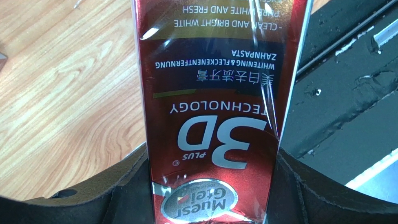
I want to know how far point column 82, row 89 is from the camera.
Maybe 8.8 in.
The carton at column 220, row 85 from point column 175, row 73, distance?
0.6 in or so.
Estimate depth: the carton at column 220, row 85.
The carton at column 220, row 85 sits about 3.7 in away.
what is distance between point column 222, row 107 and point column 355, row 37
Around 7.5 in, point to point.
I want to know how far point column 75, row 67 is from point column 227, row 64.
It comes to 6.7 in.
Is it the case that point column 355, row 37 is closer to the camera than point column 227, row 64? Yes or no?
No.
